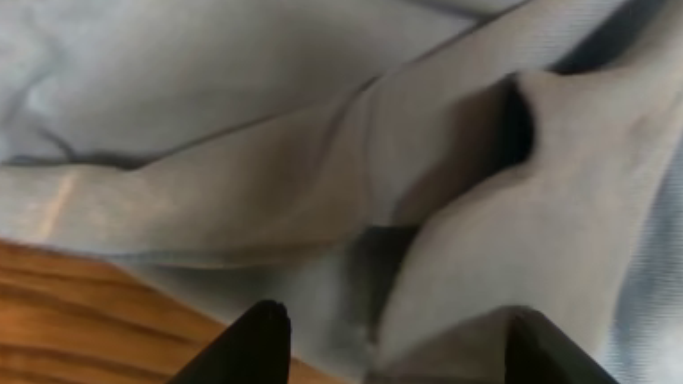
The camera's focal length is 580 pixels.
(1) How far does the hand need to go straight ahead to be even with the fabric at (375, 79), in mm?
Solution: 37 millimeters
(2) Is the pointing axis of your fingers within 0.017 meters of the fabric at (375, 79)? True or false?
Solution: False
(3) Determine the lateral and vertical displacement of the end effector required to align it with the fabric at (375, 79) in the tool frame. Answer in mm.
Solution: Left: 5 millimeters and up: 30 millimeters
